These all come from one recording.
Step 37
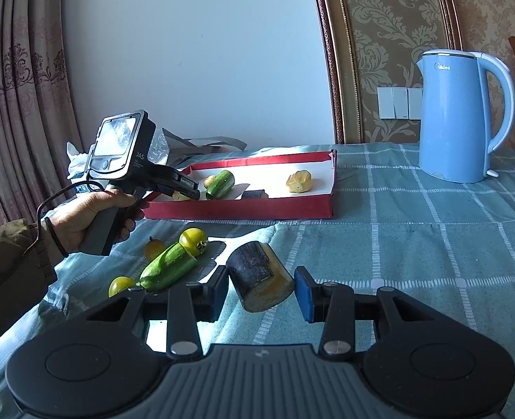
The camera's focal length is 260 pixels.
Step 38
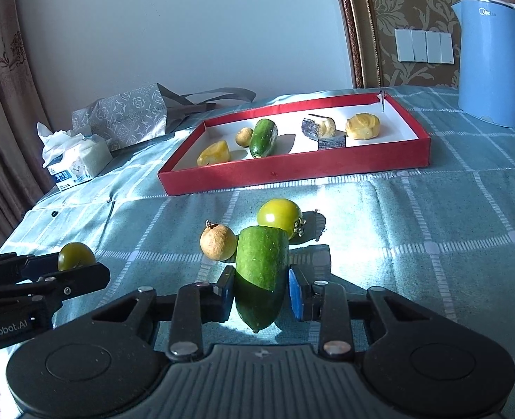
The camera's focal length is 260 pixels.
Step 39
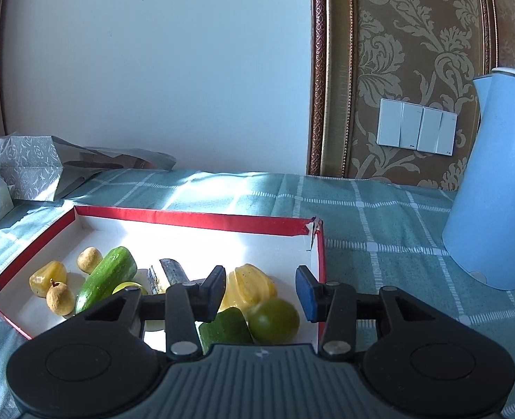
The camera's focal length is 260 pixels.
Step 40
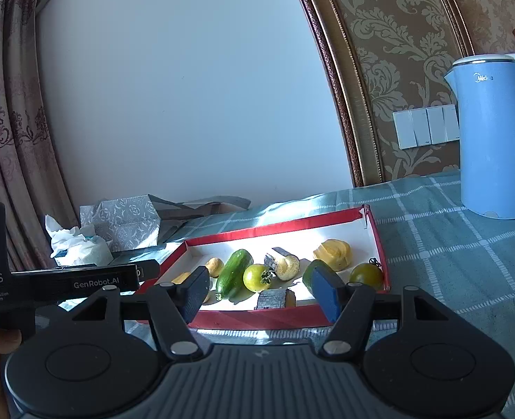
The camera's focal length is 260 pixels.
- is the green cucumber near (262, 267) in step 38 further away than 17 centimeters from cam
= no
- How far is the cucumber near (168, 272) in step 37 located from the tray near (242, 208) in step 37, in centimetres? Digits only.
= 14.0
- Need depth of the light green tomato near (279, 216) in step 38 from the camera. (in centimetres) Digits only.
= 19.5
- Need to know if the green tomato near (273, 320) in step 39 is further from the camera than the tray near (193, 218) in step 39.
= no
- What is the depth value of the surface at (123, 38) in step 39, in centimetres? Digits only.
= 50.2
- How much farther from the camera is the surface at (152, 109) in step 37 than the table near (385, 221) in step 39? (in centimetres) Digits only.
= 63.3
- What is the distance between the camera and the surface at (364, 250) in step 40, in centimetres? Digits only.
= 30.8
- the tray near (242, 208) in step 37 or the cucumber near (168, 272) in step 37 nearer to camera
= cucumber
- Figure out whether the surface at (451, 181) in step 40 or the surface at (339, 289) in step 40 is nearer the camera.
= surface at (339, 289) in step 40
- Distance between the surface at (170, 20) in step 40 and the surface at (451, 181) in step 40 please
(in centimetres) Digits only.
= 89.8
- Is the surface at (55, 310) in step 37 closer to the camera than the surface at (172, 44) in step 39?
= yes
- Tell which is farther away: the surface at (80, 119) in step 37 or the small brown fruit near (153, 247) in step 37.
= surface at (80, 119) in step 37
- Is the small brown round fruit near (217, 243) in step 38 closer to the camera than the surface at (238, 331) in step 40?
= yes
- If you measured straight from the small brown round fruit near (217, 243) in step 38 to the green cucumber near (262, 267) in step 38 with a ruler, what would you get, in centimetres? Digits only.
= 7.8
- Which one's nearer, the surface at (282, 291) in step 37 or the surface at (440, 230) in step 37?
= surface at (282, 291) in step 37
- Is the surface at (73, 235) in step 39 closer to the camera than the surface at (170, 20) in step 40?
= yes
